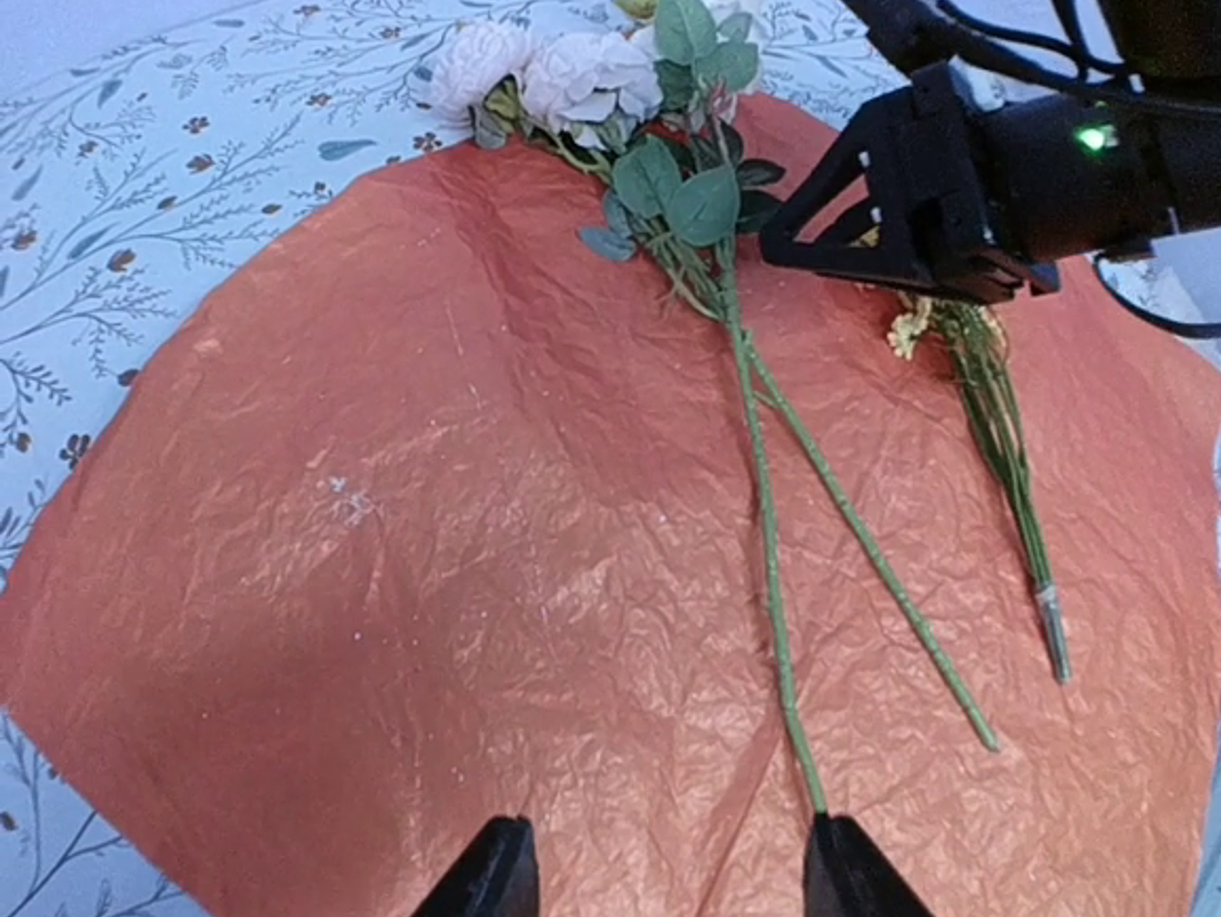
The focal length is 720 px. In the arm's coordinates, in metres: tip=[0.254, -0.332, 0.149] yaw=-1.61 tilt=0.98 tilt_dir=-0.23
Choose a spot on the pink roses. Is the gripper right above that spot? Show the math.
Pink roses: at (560, 75)
Where the gripper would land: (554, 844)
Error right in the image: about -0.034 m
Error up in the image: about 0.331 m
Image right, in the arm's axes = (cos(yaw), sin(yaw)) = (cos(-1.61), sin(-1.61)) = (-0.039, -0.999)
Image up, in the arm's axes = (-sin(yaw), cos(yaw)) = (0.999, -0.039)
Move = error right * image right + error up * image up = -0.034 * (-0.039, -0.999) + 0.331 * (0.999, -0.039) = (0.332, 0.021) m
New position = tip + move = (0.254, -0.332) + (0.332, 0.021) = (0.586, -0.311) m
Length of the move = sqrt(0.332^2 + 0.021^2) = 0.333 m
Lined up (within 0.02 m)? 0.333 >= 0.02, so no
